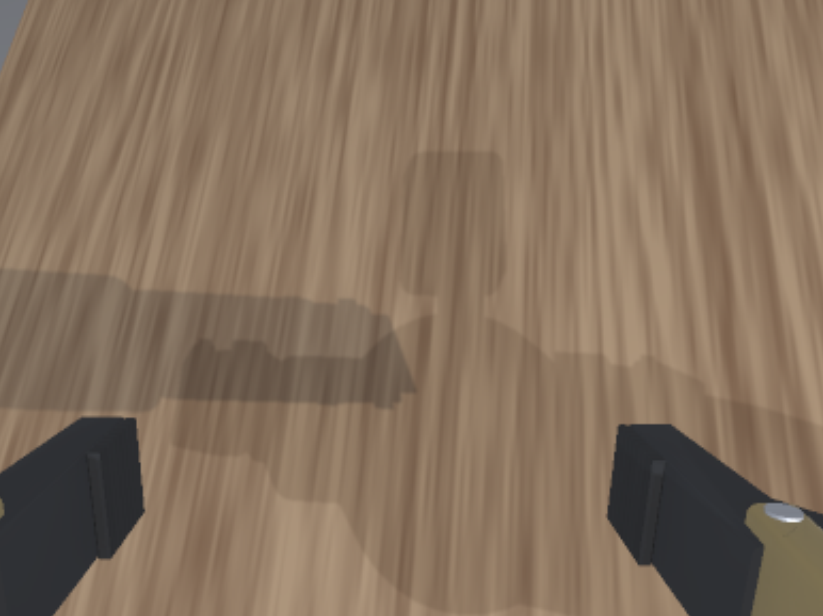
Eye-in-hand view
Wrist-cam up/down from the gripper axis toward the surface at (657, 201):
up
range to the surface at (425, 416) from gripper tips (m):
0.08
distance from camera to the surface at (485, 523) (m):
0.20
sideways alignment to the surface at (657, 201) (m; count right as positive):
0.10
